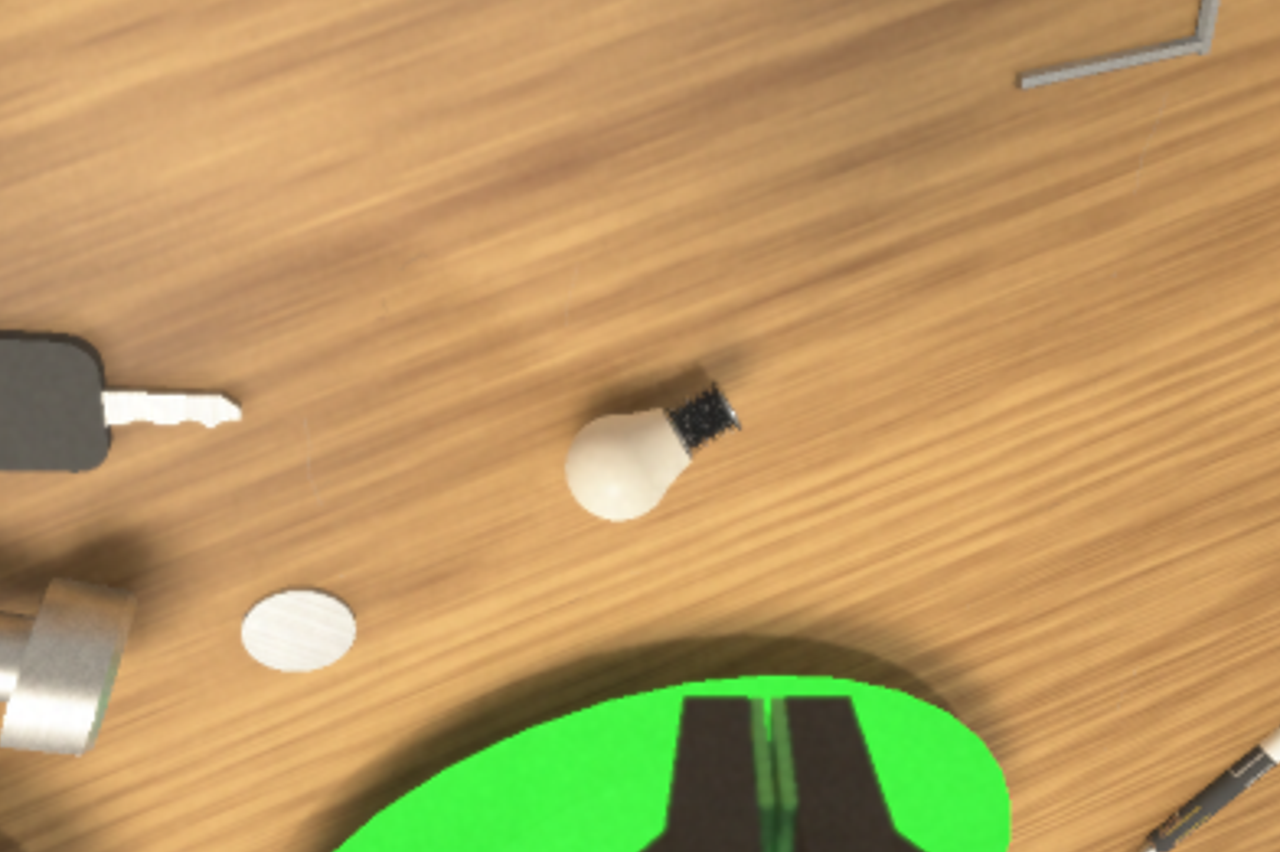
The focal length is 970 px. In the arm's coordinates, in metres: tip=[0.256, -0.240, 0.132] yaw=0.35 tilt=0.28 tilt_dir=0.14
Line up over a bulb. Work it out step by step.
Bulb: at (641, 452)
Where the gripper would land: (638, 456)
Error right in the picture ≈ 0.001 m
Error up in the picture ≈ 0.001 m
Picture right, in the arm's axes = (cos(yaw), sin(yaw)) = (cos(0.35), sin(0.35)) = (0.939, 0.343)
Picture up, in the arm's axes = (-sin(yaw), cos(yaw)) = (-0.343, 0.939)
Move = error right · picture right + error up · picture up = 0.001 · (0.939, 0.343) + 0.001 · (-0.343, 0.939) = (0.001, 0.001) m
Target = tip + move = (0.256, -0.240) + (0.001, 0.001) = (0.257, -0.239) m
Distance to move = √(0.001² + 0.001²) = 0.001 m
Lined up before moving (within 0.02 m)? 0.001 < 0.02, so yes
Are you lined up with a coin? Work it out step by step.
Coin: at (298, 628)
Where the gripper would land: (638, 456)
Error right in the picture ≈ -0.071 m
Error up in the picture ≈ -0.040 m
Picture right, in the arm's axes = (cos(yaw), sin(yaw)) = (cos(0.35), sin(0.35)) = (0.939, 0.343)
Picture up, in the arm's axes = (-sin(yaw), cos(yaw)) = (-0.343, 0.939)
Move = error right · picture right + error up · picture up = -0.071 · (0.939, 0.343) + (-0.040) · (-0.343, 0.939) = (-0.053, -0.062) m
Target = tip + move = (0.256, -0.240) + (-0.053, -0.062) = (0.203, -0.302) m
Distance to move = √((-0.053)² + (-0.062)²) = 0.082 m
Lined up (within 0.02 m)? 0.082 ≥ 0.02, so no
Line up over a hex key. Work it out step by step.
Hex key: at (1141, 53)
Where the gripper would land: (638, 456)
Error right in the picture ≈ 0.103 m
Error up in the picture ≈ 0.063 m
Picture right, in the arm's axes = (cos(yaw), sin(yaw)) = (cos(0.35), sin(0.35)) = (0.939, 0.343)
Picture up, in the arm's axes = (-sin(yaw), cos(yaw)) = (-0.343, 0.939)
Move = error right · picture right + error up · picture up = 0.103 · (0.939, 0.343) + 0.063 · (-0.343, 0.939) = (0.075, 0.094) m
Target = tip + move = (0.256, -0.240) + (0.075, 0.094) = (0.331, -0.146) m
Distance to move = √(0.075² + 0.094²) = 0.120 m
Lined up before moving (within 0.02 m)? 0.120 ≥ 0.02, so no
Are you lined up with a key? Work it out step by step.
Key: at (40, 399)
Where the gripper would land: (638, 456)
Error right in the picture ≈ -0.098 m
Error up in the picture ≈ 0.020 m
Picture right, in the arm's axes = (cos(yaw), sin(yaw)) = (cos(0.35), sin(0.35)) = (0.939, 0.343)
Picture up, in the arm's axes = (-sin(yaw), cos(yaw)) = (-0.343, 0.939)
Move = error right · picture right + error up · picture up = -0.098 · (0.939, 0.343) + 0.020 · (-0.343, 0.939) = (-0.099, -0.015) m
Target = tip + move = (0.256, -0.240) + (-0.099, -0.015) = (0.157, -0.255) m
Distance to move = √((-0.099)² + (-0.015)²) = 0.100 m
Lined up (within 0.02 m)? 0.100 ≥ 0.02, so no
